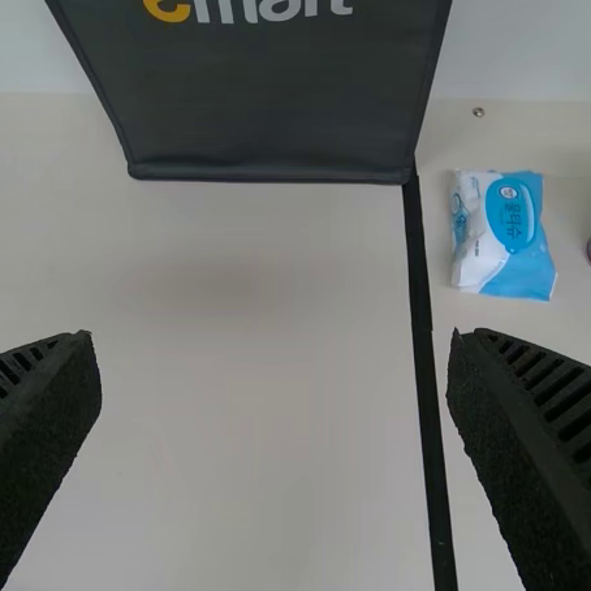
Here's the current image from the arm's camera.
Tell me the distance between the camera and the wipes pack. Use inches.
That's 17.6 in.
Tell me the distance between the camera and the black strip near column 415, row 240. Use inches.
That's 20.3 in.
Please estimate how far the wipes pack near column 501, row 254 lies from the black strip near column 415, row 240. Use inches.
Straight line: 3.7 in.
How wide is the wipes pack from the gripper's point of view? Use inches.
Probably around 3.2 in.
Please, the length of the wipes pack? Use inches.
Probably 4.7 in.
